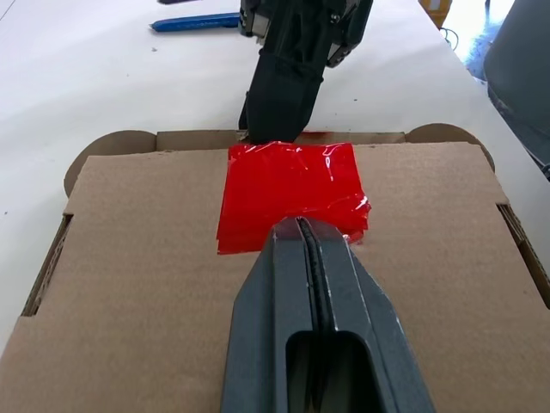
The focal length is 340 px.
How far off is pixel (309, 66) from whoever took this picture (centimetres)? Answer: Roughly 14.7 cm
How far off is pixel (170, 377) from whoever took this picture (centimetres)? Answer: Roughly 8.2 cm
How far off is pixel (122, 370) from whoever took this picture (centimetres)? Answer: Roughly 8.4 cm
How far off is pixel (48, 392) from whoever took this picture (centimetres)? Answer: Roughly 8.2 cm
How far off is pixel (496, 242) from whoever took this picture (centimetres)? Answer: Roughly 10.4 cm
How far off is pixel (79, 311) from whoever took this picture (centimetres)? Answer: Roughly 9.5 cm
